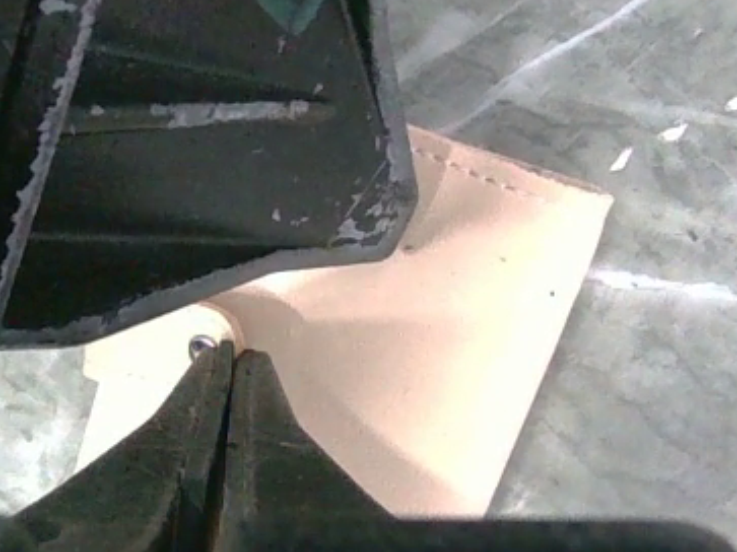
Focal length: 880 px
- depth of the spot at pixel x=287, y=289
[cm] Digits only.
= 15.9
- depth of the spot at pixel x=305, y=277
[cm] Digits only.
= 15.8
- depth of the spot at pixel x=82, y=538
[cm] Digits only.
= 6.9
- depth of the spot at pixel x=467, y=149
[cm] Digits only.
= 15.2
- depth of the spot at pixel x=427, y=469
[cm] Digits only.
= 15.7
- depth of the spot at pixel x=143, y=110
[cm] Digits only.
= 8.2
